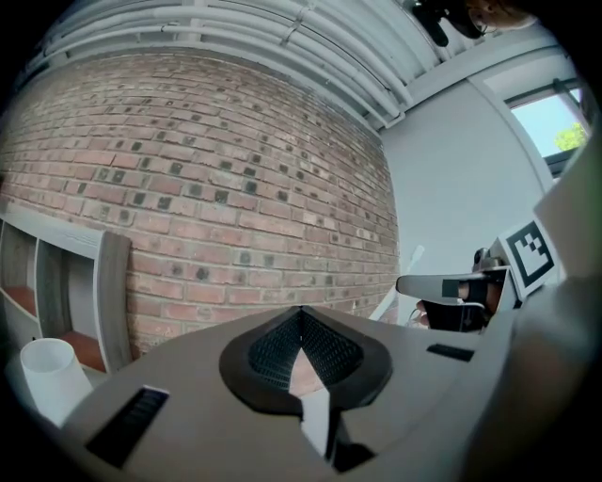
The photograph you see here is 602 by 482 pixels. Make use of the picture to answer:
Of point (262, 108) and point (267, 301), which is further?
point (262, 108)

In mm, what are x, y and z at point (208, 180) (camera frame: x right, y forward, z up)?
(-288, 380, 183)

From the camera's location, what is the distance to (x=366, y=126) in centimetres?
103.3

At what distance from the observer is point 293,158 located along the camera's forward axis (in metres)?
0.554

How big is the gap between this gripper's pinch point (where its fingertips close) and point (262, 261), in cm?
35.1

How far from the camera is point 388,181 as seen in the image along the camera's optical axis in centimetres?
100.0

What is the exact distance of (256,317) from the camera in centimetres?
8.6

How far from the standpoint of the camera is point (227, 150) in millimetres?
419

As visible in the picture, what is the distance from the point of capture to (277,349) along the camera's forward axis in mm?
70

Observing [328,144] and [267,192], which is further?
[328,144]

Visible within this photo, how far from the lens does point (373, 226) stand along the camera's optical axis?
30.64 inches

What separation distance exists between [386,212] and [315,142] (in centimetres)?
64.6

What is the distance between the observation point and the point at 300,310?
102 millimetres

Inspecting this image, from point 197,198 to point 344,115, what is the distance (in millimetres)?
1178

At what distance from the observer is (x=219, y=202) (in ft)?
1.288

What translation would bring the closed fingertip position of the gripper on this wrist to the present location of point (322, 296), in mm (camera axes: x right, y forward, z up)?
(76, 421, -172)

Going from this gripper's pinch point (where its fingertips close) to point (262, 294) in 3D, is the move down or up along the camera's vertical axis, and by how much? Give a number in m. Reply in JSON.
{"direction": "down", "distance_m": 0.120}

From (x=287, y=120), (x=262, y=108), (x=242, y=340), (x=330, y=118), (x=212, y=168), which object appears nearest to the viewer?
(x=242, y=340)

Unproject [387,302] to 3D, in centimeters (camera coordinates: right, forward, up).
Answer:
(11.8, 16.8, -8.8)

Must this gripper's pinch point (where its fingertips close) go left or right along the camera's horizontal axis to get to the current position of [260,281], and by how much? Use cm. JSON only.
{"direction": "left", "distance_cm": 13.4}

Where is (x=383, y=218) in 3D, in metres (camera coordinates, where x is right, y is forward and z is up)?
(0.541, 0.853, 0.131)

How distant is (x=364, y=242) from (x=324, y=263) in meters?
0.291

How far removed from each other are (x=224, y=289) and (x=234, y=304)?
0.055 m

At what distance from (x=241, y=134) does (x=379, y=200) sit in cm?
87.3

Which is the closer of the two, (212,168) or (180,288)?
(180,288)

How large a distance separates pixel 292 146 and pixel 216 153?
0.317 m

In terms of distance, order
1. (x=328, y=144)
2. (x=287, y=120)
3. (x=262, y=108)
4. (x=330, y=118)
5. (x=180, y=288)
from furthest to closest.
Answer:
1. (x=330, y=118)
2. (x=328, y=144)
3. (x=287, y=120)
4. (x=262, y=108)
5. (x=180, y=288)
